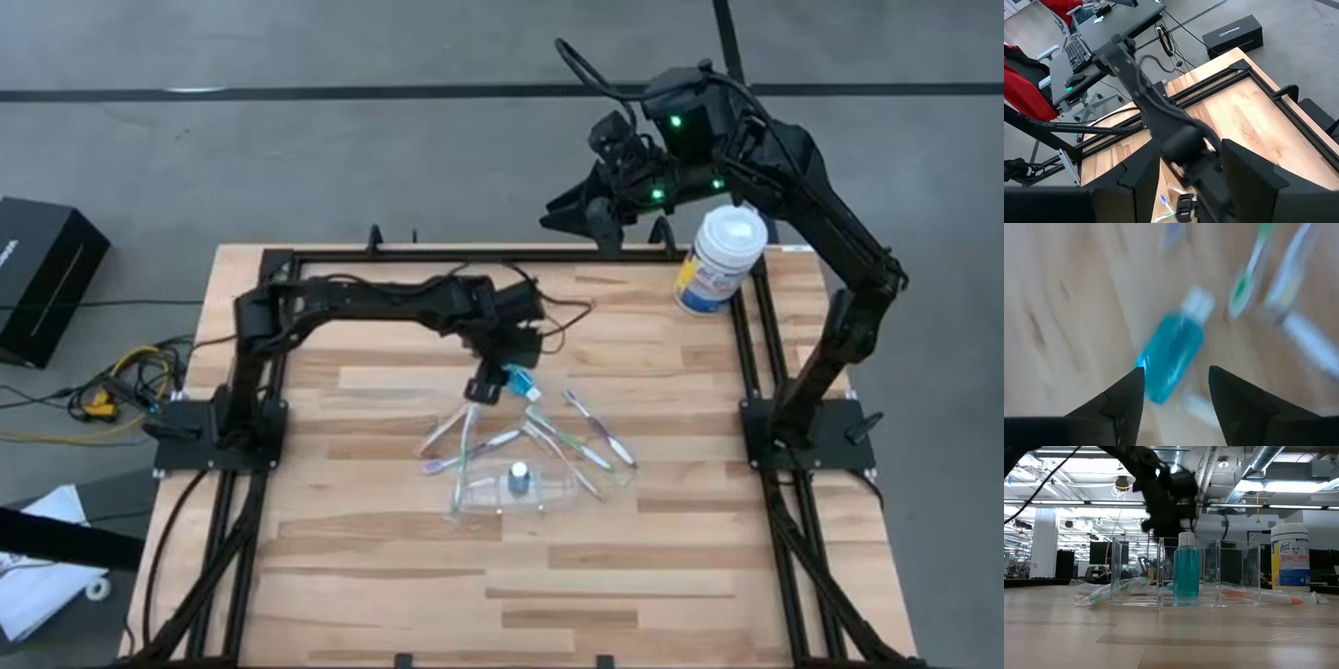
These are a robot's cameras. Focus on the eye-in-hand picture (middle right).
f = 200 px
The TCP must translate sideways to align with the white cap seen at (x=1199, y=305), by 21 millimetres to the right.
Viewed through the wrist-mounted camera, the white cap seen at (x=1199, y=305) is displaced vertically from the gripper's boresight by 23 millimetres up.
